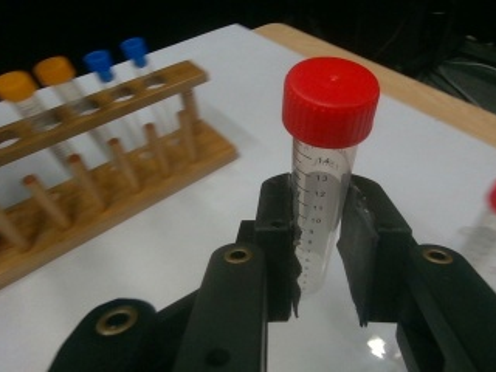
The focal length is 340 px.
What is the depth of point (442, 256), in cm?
7.0
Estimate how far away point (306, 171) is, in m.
0.07
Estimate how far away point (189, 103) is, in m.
0.33
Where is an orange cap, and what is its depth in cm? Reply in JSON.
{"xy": [13, 86], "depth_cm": 21.9}
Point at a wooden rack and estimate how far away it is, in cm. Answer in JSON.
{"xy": [25, 233], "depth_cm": 27.0}
